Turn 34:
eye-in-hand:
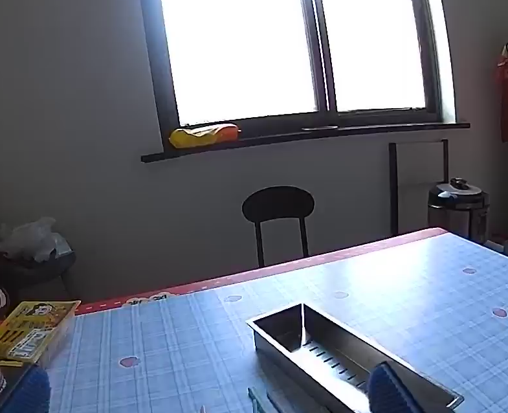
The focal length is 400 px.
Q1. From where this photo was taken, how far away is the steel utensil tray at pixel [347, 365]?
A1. 0.46 m.

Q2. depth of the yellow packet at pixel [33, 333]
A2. 0.51 m.

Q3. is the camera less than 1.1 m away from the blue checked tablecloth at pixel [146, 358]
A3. Yes.

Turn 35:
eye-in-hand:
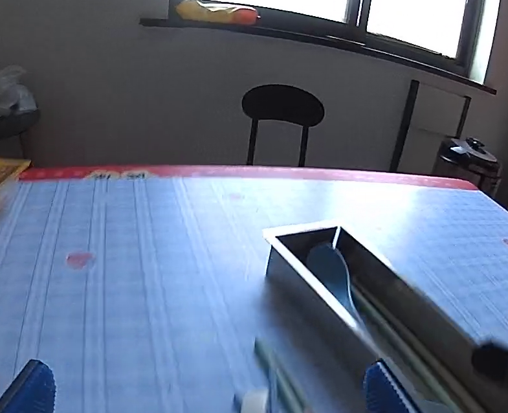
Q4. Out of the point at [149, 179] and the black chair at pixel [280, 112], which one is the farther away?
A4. The black chair at pixel [280, 112].

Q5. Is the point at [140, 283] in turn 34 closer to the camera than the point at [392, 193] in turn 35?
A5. No.

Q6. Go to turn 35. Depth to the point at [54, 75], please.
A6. 1.05 m.

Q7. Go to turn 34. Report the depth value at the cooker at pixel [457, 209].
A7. 1.43 m.

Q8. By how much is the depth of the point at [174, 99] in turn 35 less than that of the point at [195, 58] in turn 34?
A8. 0.27 m.

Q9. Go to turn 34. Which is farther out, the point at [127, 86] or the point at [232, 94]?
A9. The point at [232, 94].

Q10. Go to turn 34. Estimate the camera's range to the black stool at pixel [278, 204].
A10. 1.36 m.

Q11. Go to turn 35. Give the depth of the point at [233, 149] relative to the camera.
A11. 1.35 m.

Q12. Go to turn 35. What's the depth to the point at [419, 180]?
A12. 0.71 m.

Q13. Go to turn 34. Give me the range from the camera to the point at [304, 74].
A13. 1.66 m.

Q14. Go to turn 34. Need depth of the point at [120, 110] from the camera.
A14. 1.32 m.

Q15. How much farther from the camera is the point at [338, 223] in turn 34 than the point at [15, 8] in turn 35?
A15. 0.75 m.

